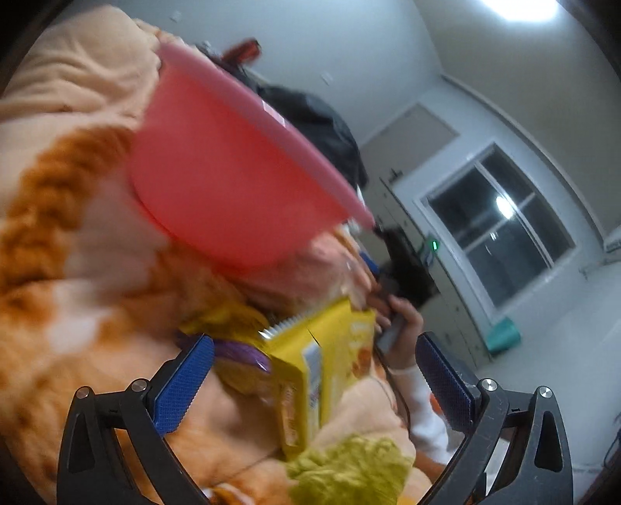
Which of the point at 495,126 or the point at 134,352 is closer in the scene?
the point at 134,352

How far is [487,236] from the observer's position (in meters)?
2.71

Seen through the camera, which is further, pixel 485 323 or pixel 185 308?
pixel 485 323

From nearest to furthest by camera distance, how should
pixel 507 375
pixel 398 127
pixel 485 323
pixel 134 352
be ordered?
pixel 134 352 → pixel 507 375 → pixel 485 323 → pixel 398 127

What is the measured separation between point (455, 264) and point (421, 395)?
9.851ft

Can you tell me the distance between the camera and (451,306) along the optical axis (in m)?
2.60

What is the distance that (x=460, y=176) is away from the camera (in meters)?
2.98

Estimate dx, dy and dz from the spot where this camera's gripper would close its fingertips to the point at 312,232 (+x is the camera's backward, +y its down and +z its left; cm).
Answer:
(-6.0, -6.2, 0.2)

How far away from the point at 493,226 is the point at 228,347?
3.67 meters

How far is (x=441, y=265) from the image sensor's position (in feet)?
9.12

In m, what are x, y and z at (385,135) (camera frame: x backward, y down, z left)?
(-3.745, -2.376, -1.293)

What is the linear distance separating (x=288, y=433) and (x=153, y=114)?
0.23 m

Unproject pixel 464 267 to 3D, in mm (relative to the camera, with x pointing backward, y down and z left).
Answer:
(-2780, 7, -2009)

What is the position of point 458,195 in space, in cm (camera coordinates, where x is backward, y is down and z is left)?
(-300.0, -105.7, -213.8)

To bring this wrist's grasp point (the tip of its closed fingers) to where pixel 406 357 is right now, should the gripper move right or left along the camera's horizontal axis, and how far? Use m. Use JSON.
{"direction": "right", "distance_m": 0.135}

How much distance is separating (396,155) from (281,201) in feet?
13.50

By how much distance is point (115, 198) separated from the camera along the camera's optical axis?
13.0cm

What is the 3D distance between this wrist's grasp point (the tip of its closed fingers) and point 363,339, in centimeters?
11.3

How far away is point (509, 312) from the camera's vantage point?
7.773 ft

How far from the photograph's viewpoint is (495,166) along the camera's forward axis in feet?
8.66

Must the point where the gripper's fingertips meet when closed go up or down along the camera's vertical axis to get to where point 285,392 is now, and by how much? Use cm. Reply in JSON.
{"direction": "down", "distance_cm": 3.7}

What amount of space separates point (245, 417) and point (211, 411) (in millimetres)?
25

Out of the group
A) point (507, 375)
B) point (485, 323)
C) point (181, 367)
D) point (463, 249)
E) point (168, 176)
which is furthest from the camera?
point (463, 249)

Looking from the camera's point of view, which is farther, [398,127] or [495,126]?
[398,127]

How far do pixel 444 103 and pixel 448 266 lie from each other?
9.806 feet

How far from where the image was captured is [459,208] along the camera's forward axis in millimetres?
2977

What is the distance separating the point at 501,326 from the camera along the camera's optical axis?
219.3cm
